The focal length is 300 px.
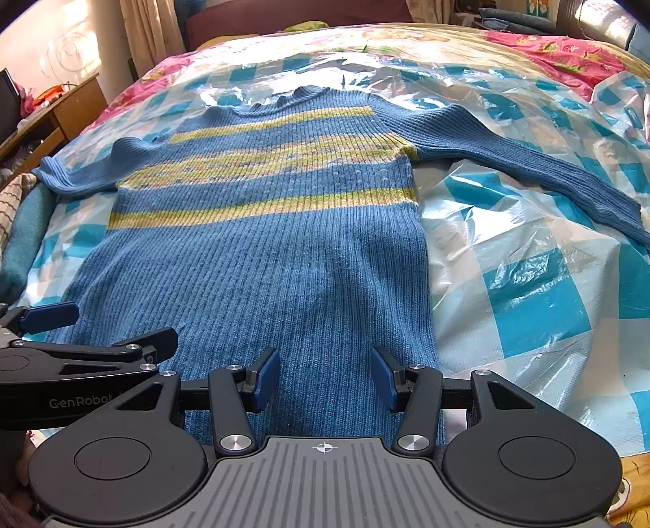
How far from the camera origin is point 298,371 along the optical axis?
0.164m

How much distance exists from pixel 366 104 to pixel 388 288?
26.7 centimetres

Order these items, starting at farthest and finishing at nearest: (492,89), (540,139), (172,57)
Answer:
(172,57), (492,89), (540,139)

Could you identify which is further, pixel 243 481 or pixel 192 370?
pixel 192 370

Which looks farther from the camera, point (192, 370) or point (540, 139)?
point (540, 139)

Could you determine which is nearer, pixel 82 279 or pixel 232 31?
pixel 82 279

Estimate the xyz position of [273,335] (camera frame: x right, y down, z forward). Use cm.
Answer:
(-3.1, 3.3, 17.6)

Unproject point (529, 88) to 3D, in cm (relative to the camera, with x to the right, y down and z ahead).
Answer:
(38.6, -36.4, 39.0)

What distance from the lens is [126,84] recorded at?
168.8cm

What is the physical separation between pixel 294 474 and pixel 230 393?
3.8 cm

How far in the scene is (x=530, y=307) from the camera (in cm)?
14.4

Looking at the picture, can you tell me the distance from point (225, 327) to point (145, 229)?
17.8cm

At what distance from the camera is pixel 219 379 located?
87mm

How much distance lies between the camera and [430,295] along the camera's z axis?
0.192m

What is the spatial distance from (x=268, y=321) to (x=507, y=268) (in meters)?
0.151

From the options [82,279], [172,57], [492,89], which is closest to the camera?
[82,279]

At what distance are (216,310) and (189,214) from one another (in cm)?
13.6

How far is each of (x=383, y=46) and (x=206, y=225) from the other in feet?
2.027

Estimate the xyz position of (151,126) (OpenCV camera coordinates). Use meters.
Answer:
(-0.322, -0.282, 0.438)

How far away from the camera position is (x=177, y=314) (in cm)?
19.8

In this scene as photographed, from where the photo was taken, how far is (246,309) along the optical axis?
188 mm

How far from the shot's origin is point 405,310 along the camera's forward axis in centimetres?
18.2

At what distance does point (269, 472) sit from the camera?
0.048 metres
